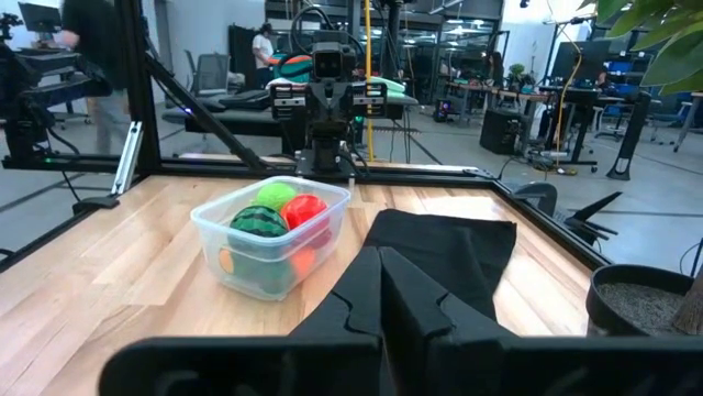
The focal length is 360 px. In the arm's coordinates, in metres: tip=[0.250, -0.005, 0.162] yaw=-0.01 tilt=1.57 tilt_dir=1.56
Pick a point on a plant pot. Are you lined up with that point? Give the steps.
Plant pot: pixel (635, 292)
Spot straight below the gripper: below the picture
Offset right in the picture ≈ 0.231 m
Offset up in the picture ≈ 0.150 m
Picture right, in the arm's axes = (cos(yaw), sin(yaw)) = (cos(-0.01), sin(-0.01)) = (1.000, -0.010)
Picture up, in the arm's axes = (-sin(yaw), cos(yaw)) = (0.010, 1.000)
Move = offset right × picture right + offset up × picture up = 0.231 × (1.000, -0.010) + 0.150 × (0.010, 1.000) = (0.233, 0.148) m
Target = tip + move = (0.250, -0.005) + (0.233, 0.148) = (0.483, 0.143) m
Length of the move = √(0.233² + 0.148²) = 0.276 m
Lined up (within 0.02 m)? 0.276 ≥ 0.02, so no
